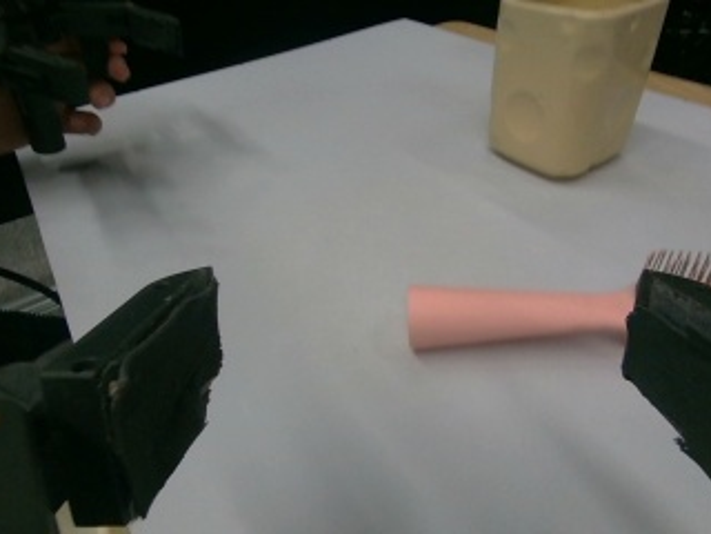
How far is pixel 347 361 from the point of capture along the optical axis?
0.766 ft

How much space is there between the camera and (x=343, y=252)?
29.8 centimetres

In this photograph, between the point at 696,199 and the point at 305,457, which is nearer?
the point at 305,457

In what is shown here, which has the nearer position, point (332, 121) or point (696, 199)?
point (696, 199)

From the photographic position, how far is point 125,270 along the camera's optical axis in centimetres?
30.4

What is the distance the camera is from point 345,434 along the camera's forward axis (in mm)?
205

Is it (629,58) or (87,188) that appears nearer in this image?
(629,58)

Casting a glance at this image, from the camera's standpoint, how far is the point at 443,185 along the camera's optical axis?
344 millimetres

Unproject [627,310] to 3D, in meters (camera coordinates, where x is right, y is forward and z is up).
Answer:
(0.122, 0.211, -0.019)

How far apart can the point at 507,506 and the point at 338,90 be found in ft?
1.399

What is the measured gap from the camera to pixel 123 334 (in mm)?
69

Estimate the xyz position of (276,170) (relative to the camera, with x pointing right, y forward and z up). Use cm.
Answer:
(-6.1, 38.1, 7.6)

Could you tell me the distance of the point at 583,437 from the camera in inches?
7.58

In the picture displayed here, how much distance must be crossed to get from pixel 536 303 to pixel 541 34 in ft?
0.568

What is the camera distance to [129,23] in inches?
13.43

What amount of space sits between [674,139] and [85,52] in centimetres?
44.7

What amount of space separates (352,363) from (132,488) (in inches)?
6.71
